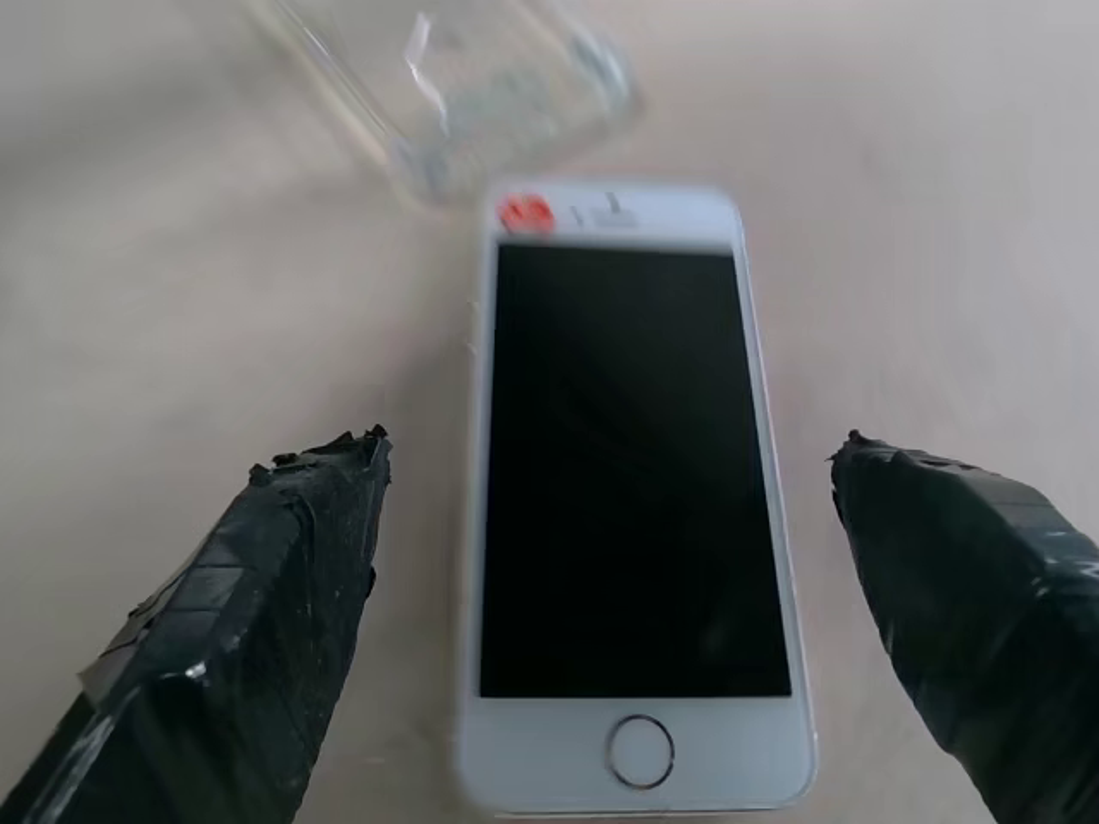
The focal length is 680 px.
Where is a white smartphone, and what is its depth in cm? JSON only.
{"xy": [615, 687], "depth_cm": 9.5}
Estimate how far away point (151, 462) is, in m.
0.11
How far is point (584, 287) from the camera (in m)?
0.13
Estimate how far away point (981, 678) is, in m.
0.07
